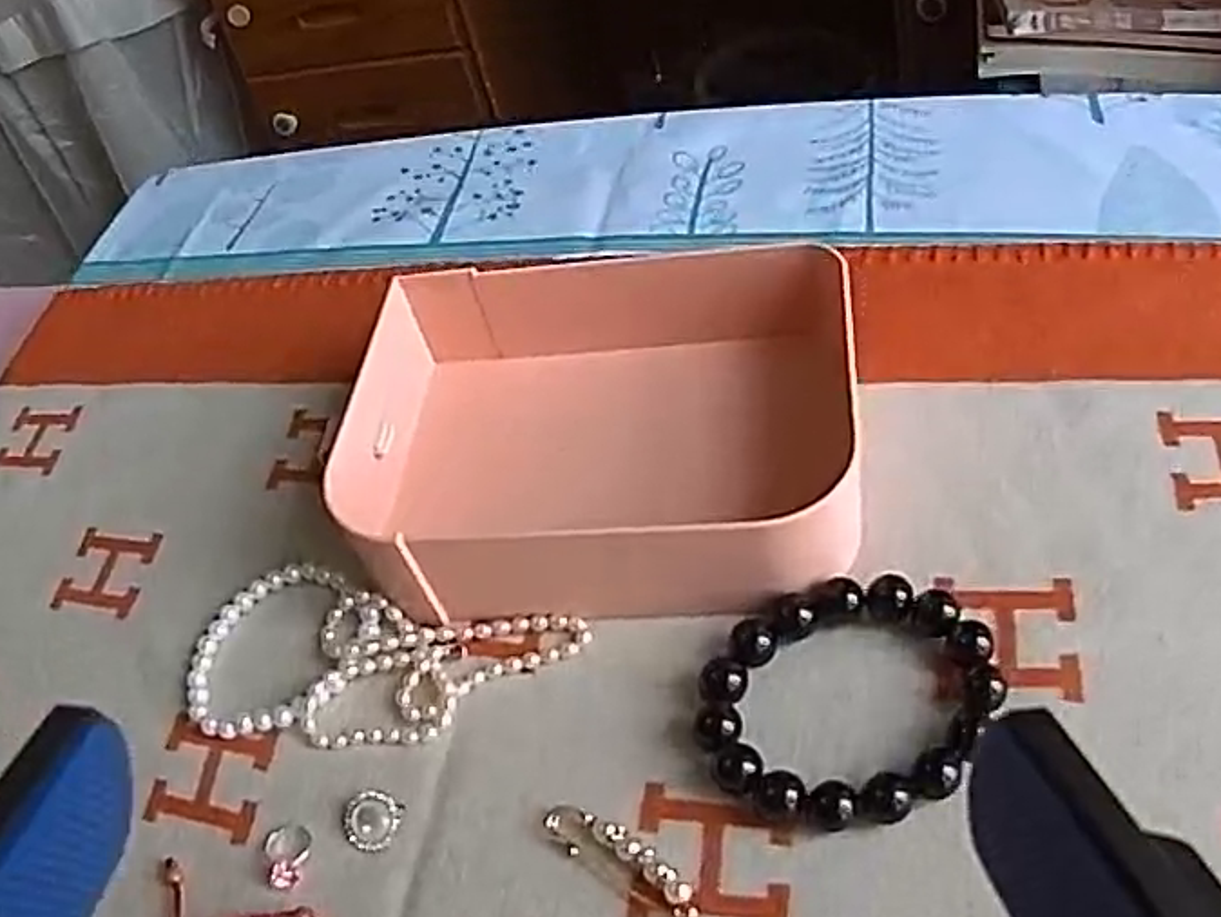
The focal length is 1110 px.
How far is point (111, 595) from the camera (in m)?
0.42
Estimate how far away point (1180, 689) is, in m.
0.28
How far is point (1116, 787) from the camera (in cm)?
27.2
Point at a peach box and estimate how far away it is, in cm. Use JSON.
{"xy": [620, 430], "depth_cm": 41.6}
